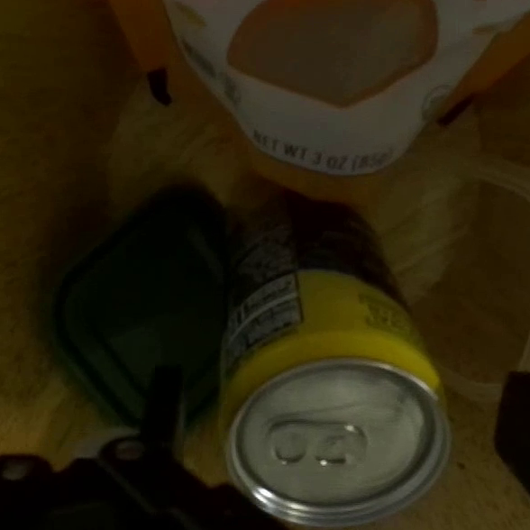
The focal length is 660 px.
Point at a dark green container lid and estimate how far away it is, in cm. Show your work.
Position in the image: (144, 297)
Opposite edges: (129, 425), (149, 197)
Span in pixels = √((149 - 129)² + (425 - 197)²) = 229 px
True span ≈ 9.4 cm
Distance = focal length · true span / span in pixels = 660 · 9.4 / 229 = 27.1 cm
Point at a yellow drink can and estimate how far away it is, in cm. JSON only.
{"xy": [339, 442], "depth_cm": 16.3}
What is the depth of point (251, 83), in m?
0.18
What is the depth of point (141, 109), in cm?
26.4
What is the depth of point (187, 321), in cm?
25.7
